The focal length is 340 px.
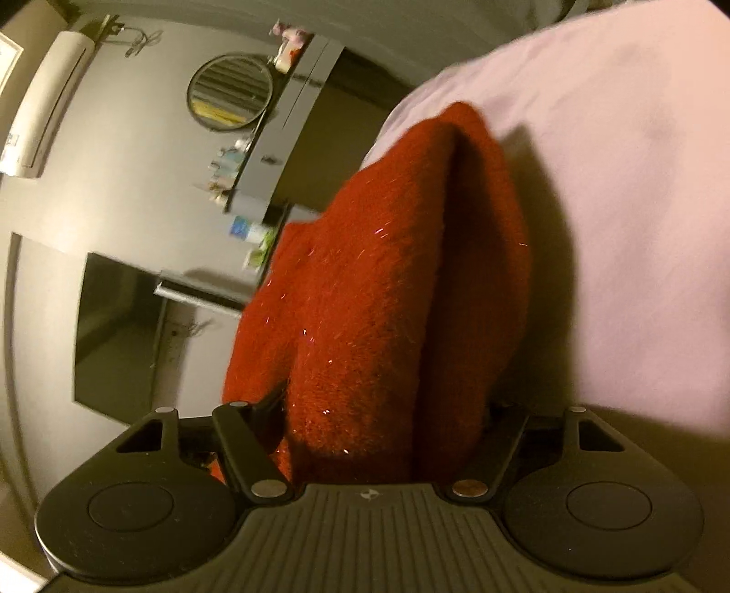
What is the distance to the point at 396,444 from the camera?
7.9cm

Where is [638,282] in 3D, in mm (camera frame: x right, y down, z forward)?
(83, -8, 79)

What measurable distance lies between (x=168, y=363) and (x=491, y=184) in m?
2.07

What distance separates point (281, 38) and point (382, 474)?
186.4cm

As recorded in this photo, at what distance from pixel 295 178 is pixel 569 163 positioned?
5.486 feet

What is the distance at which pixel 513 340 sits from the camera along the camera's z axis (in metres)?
0.10

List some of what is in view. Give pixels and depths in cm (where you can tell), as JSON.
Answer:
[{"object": "dark screen", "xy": [138, 329], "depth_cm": 154.9}, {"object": "round mirror", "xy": [230, 91]}]

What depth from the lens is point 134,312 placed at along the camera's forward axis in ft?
5.01

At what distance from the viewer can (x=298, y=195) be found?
1631mm

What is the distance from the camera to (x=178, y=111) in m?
1.34

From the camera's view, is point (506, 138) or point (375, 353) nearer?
point (375, 353)

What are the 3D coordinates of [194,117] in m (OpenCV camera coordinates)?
(-0.877, -0.977, 1.362)

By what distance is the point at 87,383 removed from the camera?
1449 mm

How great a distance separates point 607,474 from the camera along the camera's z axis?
5.1 centimetres

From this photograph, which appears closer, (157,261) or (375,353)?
(375,353)

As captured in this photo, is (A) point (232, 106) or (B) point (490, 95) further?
(A) point (232, 106)

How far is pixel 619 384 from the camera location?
0.08 metres

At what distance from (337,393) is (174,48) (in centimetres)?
208.3
